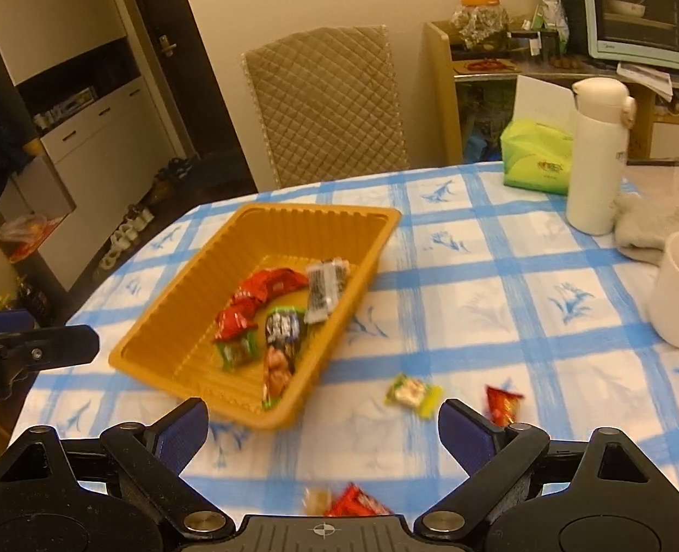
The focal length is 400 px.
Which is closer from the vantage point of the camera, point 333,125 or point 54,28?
point 333,125

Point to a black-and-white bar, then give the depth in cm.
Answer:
(325, 289), 42.1 cm

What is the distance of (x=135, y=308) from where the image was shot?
51.6 centimetres

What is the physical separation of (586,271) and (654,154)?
0.869 metres

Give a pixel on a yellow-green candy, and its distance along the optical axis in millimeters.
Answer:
[412, 393], 320 millimeters

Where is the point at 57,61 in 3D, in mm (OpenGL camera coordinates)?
(-1684, 1359, -1787)

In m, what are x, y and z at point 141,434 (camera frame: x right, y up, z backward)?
(-0.049, -0.038, -0.086)

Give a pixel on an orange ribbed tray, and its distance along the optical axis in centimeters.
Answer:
(194,306), 43.5 centimeters

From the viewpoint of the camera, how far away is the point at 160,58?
2.663 m

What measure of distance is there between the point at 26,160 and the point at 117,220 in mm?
769

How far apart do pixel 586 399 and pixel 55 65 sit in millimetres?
2792

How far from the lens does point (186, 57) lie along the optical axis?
2.672m

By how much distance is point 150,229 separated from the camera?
2.426 m

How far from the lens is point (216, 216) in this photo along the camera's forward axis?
0.659 metres

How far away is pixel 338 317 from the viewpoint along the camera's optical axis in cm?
32.8

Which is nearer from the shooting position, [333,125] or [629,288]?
[629,288]

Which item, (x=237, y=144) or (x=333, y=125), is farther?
(x=237, y=144)

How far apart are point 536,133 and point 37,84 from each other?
8.416ft

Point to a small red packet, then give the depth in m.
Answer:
(503, 405), 0.284 m

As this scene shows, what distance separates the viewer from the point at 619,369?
0.293 m

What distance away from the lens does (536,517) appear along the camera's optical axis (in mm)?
52
